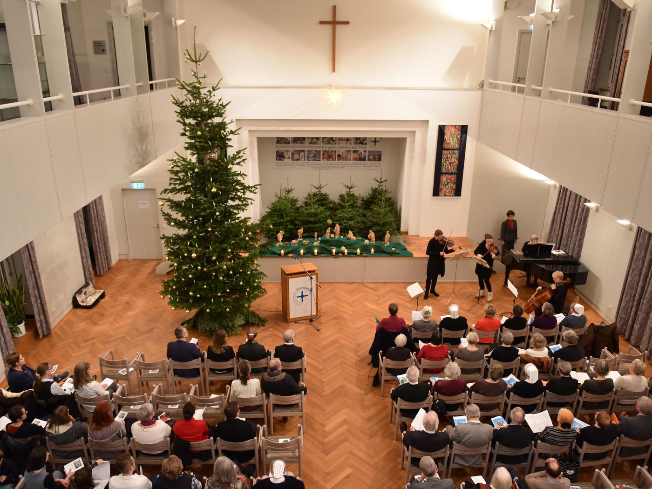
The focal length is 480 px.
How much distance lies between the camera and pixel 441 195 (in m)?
13.1

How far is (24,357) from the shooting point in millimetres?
8656

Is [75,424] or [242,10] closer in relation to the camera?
[75,424]

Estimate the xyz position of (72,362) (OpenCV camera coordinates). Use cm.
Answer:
(-443, 206, 848)

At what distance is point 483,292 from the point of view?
1126cm

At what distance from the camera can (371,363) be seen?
328 inches

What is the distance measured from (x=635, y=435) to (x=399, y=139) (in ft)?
32.8

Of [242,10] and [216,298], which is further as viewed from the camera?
[242,10]

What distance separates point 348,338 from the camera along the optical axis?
30.5ft

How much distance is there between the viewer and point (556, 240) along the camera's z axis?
40.0ft

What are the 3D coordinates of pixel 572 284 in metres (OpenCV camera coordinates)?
(5.35, 0.87, 10.50)

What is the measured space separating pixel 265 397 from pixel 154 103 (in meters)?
6.67

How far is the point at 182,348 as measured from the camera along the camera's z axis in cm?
703

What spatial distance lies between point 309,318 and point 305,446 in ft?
11.7

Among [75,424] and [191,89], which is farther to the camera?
[191,89]

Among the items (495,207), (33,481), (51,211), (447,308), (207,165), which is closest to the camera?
(33,481)

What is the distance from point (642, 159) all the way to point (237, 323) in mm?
7053

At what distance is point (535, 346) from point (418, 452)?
2.53m

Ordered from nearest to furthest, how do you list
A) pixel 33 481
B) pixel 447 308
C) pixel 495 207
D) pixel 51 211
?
pixel 33 481
pixel 51 211
pixel 447 308
pixel 495 207

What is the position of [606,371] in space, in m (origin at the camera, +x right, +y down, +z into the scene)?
(3.58, 1.62, 6.17)

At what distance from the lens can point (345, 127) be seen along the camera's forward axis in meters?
12.6

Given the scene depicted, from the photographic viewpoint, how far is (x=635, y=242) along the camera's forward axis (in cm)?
927

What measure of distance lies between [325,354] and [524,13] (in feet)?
31.6
